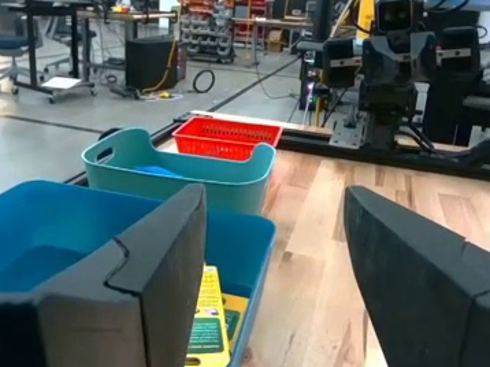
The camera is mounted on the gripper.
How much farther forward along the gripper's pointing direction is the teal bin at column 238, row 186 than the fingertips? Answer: Around 279 mm to go.
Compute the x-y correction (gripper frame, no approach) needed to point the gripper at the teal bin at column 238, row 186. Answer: The gripper should go 7 mm to the left and 142 mm down.
